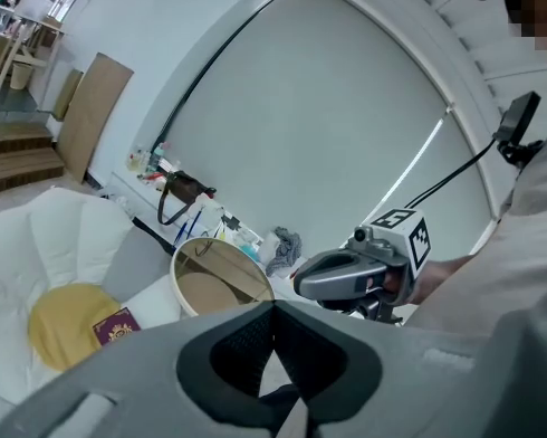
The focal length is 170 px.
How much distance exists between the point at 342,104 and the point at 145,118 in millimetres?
1434

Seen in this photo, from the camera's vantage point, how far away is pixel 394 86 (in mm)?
993

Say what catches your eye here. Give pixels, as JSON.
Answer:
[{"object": "book", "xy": [115, 329]}]

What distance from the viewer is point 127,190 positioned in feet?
3.436

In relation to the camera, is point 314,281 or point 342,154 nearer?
point 314,281

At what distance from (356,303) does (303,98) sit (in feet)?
4.428

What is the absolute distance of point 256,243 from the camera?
1350 mm

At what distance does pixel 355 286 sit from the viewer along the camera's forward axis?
162mm

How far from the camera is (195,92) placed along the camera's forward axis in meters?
1.098

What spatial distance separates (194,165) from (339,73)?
4.471 feet

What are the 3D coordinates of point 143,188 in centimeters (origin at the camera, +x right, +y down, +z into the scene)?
(-95.2, -22.4, 105.7)

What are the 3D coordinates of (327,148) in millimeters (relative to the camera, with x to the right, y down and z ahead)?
(405, -536, 1180)

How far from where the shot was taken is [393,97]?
102.4 centimetres

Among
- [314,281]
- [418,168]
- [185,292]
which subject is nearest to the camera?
[314,281]

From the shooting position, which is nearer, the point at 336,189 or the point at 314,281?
the point at 314,281

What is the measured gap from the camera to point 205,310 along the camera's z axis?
865 mm

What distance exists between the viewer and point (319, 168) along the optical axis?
122.4 centimetres

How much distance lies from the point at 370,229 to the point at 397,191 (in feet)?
4.662
